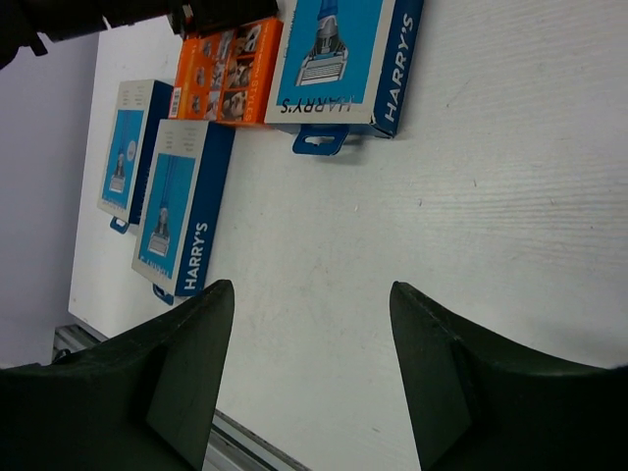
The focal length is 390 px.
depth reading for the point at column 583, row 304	202 mm
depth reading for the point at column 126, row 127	530 mm
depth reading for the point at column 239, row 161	409 mm
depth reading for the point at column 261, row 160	386 mm
